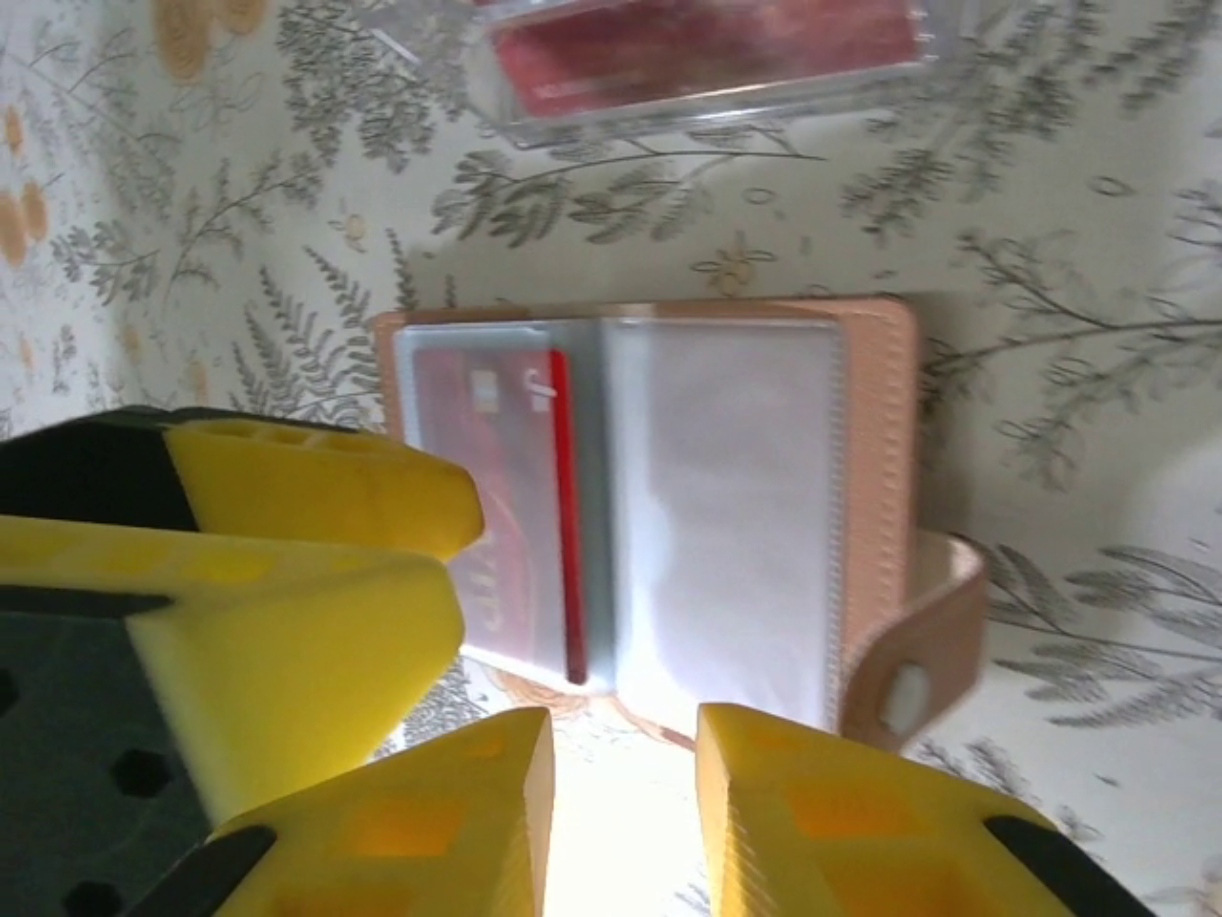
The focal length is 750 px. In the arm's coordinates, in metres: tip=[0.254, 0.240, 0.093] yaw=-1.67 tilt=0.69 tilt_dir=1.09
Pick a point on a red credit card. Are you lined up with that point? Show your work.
Red credit card: pixel (493, 409)
Spot straight below the gripper: (825, 586)
Error right in the image: about -0.087 m
Error up in the image: about 0.028 m
Image right, in the arm's axes = (cos(yaw), sin(yaw)) = (cos(-1.67), sin(-1.67)) = (-0.099, -0.995)
Image up, in the arm's axes = (-sin(yaw), cos(yaw)) = (0.995, -0.099)
Move = error right * image right + error up * image up = -0.087 * (-0.099, -0.995) + 0.028 * (0.995, -0.099) = (0.036, 0.084) m
Goal = tip + move = (0.254, 0.240) + (0.036, 0.084) = (0.290, 0.324) m
Length of the move = sqrt(0.036^2 + 0.084^2) = 0.091 m
Lined up (within 0.02 m)? 0.091 >= 0.02, so no
